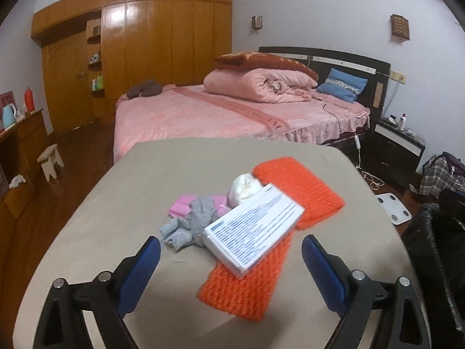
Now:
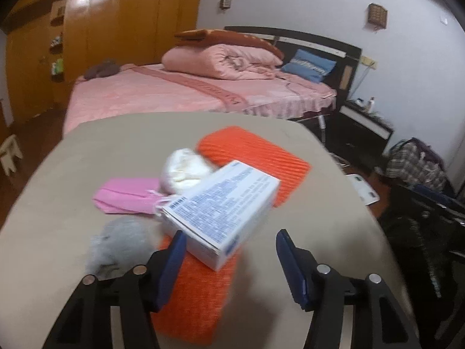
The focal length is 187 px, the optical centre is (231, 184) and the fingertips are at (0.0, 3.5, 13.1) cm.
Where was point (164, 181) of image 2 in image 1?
[232, 198]
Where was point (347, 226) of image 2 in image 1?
[377, 246]
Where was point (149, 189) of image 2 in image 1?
[219, 204]
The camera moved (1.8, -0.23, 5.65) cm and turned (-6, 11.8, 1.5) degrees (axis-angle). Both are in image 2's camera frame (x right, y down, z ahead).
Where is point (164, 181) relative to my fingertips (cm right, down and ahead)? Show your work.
In image 1: (232, 198)
Lens distortion: too large to triangulate
Estimated depth ≈ 17.4 cm
Right of the camera ≈ -6.5 cm
Down from the camera ≈ -0.3 cm
Offset = (right, down, depth) - fingertips = (-6.5, -0.3, 17.4) - (0.0, 3.5, 13.1) = (-6.5, -3.8, 4.3) cm
Between the fingers? no
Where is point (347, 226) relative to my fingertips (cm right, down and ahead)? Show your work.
In image 1: (377, 246)
Lens distortion: too large to triangulate
Estimated depth ≈ 19.4 cm
Right of the camera ≈ 14.4 cm
Down from the camera ≈ 5.2 cm
Offset = (right, down, depth) - fingertips = (14.4, 5.2, 19.4) - (0.0, 3.5, 13.1) = (14.4, 1.7, 6.3) cm
Between the fingers? no
